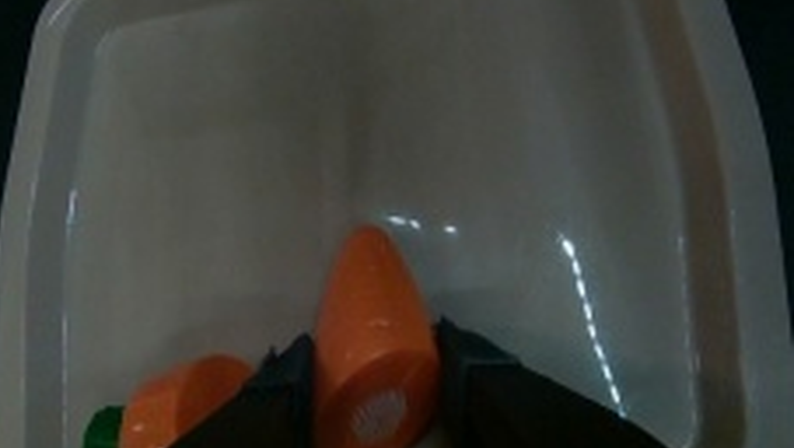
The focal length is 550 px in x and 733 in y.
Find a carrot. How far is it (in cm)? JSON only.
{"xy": [376, 351], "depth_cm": 12.4}
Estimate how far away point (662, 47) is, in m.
0.158
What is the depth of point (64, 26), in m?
0.191
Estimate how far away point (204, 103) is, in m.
0.183
